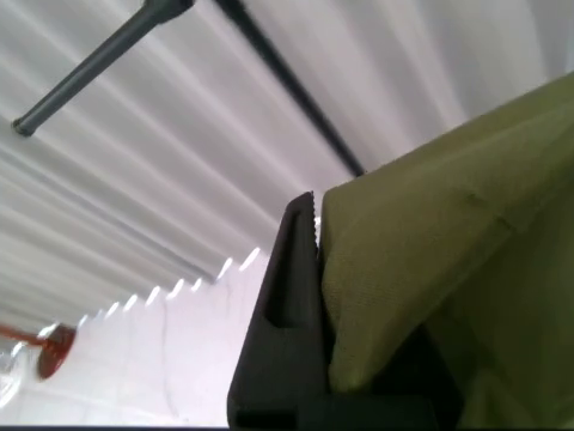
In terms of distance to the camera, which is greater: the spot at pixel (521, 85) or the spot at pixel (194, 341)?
the spot at pixel (194, 341)
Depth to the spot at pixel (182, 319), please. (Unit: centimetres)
193 cm
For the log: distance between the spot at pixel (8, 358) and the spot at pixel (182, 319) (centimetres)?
183 cm
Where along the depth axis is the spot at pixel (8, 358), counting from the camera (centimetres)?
279 cm
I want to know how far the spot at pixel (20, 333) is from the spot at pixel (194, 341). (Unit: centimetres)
151 cm
